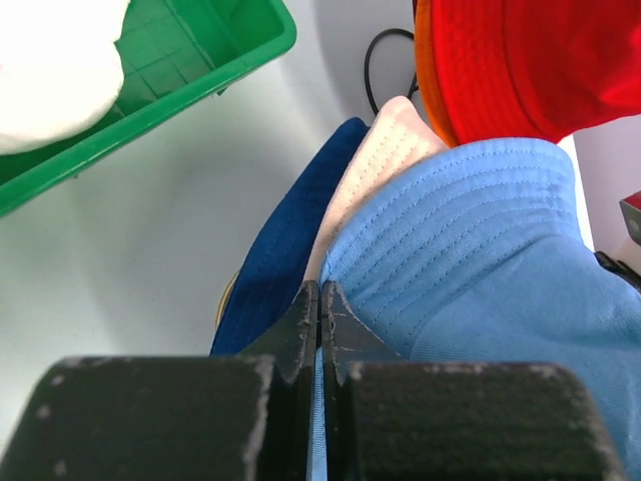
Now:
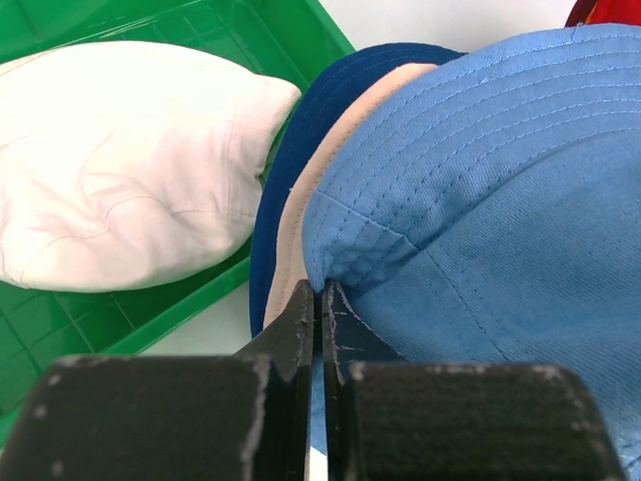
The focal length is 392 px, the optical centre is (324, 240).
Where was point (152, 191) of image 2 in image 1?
out of view
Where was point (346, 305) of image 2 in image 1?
on the gripper
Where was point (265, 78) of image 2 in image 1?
out of view
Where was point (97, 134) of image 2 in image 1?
out of view
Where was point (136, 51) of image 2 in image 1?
out of view
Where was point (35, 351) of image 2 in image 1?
out of view
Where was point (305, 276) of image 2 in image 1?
moved
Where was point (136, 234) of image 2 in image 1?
out of view
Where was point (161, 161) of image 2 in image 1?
out of view
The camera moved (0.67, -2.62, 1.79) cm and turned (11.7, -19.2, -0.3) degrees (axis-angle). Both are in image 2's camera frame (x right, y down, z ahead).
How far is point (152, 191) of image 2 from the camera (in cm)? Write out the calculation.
In image 1: out of view, so can't triangulate
Estimated depth ≈ 25.9 cm
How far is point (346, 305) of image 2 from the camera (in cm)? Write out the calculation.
In image 1: it moves with the camera, so can't triangulate
Estimated depth ≈ 11.4 cm
